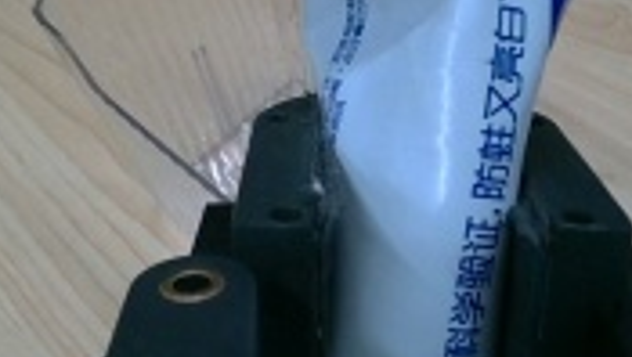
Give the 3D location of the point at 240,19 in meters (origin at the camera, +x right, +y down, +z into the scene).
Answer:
(-0.026, -0.056, 0.273)

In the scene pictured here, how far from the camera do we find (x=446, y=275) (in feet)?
0.256

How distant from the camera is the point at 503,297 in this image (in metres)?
0.083

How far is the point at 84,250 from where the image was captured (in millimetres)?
293

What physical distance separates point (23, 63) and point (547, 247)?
1.033 feet

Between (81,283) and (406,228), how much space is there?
23.1 cm

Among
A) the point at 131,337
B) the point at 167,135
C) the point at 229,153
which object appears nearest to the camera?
the point at 131,337

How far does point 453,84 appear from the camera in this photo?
0.244 ft

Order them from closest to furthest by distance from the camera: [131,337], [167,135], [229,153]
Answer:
1. [131,337]
2. [167,135]
3. [229,153]

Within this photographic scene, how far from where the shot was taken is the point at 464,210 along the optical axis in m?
0.077

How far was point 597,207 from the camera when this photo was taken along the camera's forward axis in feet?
0.251

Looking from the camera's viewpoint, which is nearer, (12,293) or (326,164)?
(326,164)

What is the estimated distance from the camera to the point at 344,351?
0.272 feet

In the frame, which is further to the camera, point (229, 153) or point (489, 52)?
point (229, 153)

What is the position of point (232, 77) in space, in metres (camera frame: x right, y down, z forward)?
(-0.031, -0.038, 0.291)

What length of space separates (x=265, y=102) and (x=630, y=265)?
0.247 metres

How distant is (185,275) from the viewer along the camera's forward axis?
7.4 cm

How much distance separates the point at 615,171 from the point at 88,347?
0.198 metres

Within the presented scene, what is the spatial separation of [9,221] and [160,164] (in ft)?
0.345

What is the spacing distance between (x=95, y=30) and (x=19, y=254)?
107mm

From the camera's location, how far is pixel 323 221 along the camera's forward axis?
8.0 cm

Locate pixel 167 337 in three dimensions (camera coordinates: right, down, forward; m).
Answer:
(-0.012, 0.013, 0.066)
